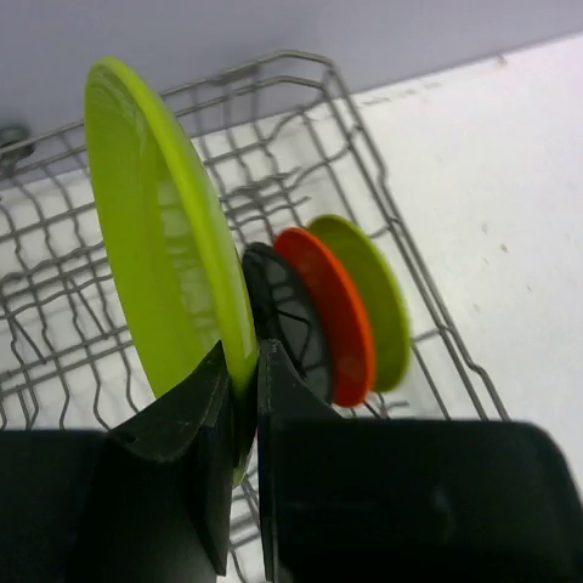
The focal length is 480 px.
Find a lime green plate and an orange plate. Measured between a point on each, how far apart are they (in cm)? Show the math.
Lime green plate: pixel (369, 272), depth ≈ 36.4 cm
Orange plate: pixel (332, 290), depth ≈ 36.1 cm
Difference in the image plane ≈ 3.2 cm
Depth difference = 36.4 − 36.1 = 0.3 cm
Distance = √(difference in the image plane² + depth difference²) = √(3.2² + 0.3²) = 3.2 cm
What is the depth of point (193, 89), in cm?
39.8
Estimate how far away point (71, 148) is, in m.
0.416
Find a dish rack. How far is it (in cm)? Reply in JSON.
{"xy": [5, 321], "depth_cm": 42.3}
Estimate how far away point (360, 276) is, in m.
0.366
